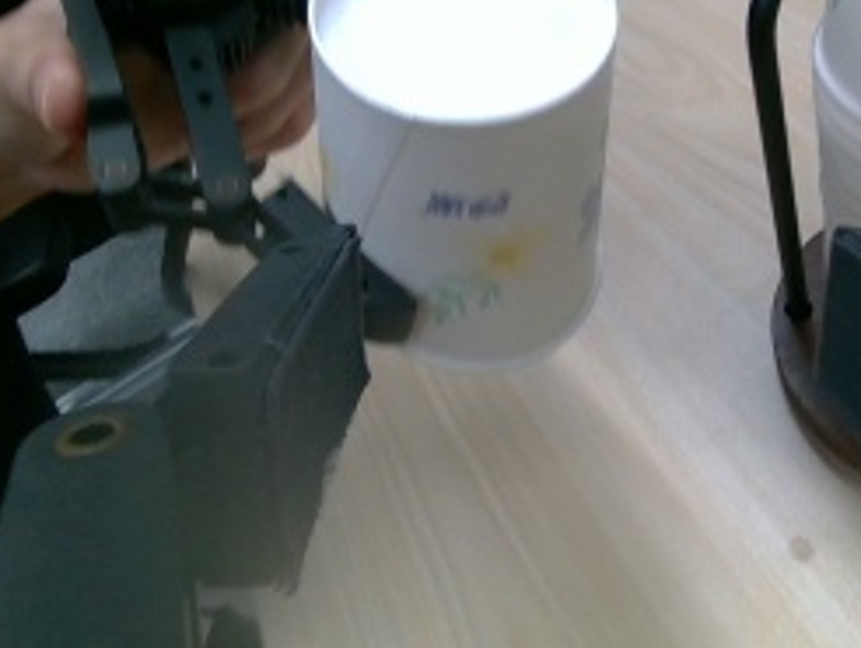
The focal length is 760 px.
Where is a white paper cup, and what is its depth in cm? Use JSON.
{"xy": [460, 1], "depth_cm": 13.5}
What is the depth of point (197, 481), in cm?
6.6
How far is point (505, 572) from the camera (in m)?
0.23
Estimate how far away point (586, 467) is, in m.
0.24
